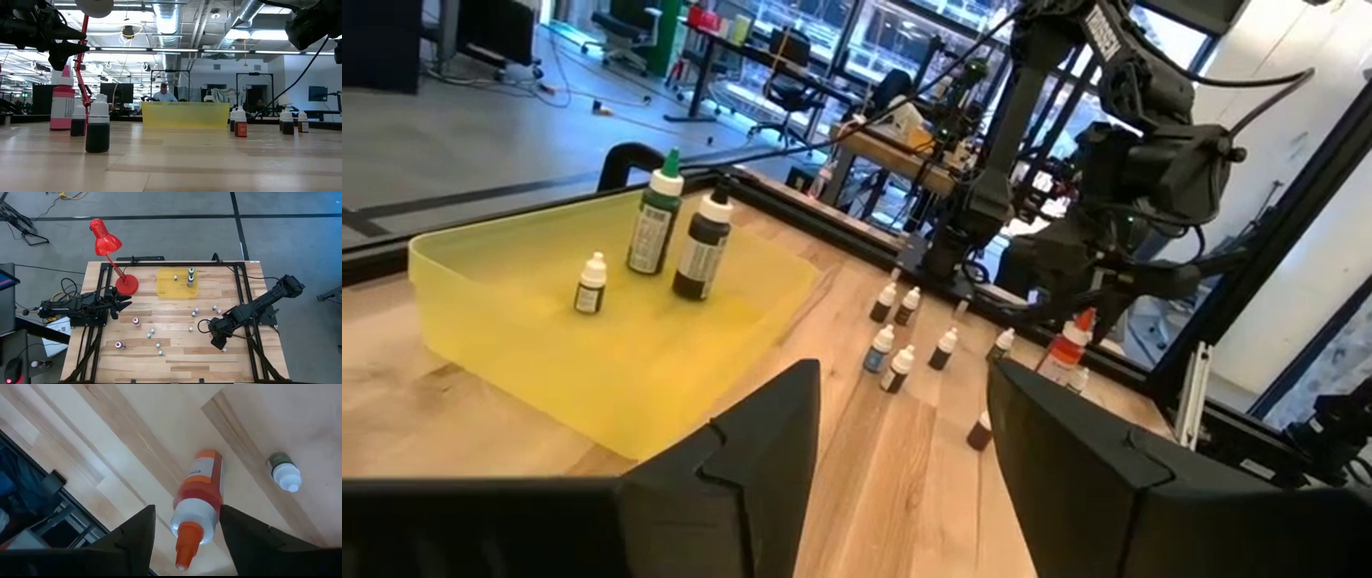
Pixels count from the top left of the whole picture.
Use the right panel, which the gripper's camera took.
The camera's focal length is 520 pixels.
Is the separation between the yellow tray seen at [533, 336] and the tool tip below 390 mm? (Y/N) Y
